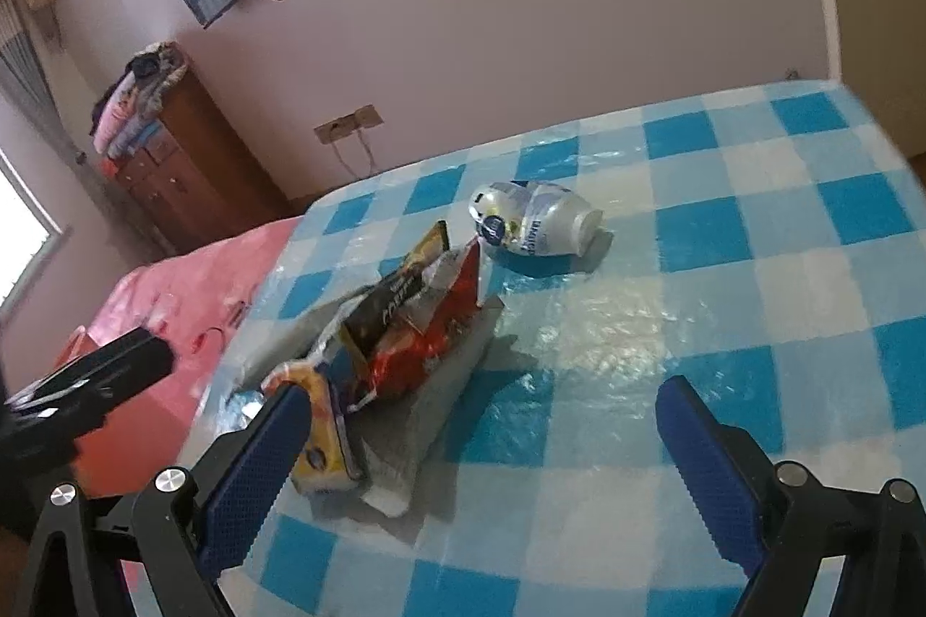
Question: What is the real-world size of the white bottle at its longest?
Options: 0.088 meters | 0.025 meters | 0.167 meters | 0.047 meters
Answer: 0.088 meters

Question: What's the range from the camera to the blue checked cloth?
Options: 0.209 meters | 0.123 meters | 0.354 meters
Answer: 0.209 meters

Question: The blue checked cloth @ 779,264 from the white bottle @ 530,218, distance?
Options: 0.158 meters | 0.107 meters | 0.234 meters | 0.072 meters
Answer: 0.158 meters

